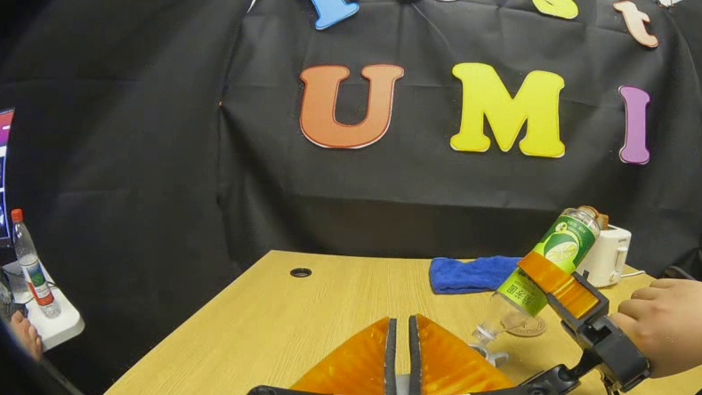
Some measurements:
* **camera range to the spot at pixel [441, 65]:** 28.0 in
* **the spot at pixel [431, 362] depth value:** 3.4 in
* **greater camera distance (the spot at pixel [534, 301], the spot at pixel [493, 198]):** The spot at pixel [493, 198]
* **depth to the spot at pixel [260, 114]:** 32.1 in
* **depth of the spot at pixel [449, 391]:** 2.5 in
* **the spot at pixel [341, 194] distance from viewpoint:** 30.5 in
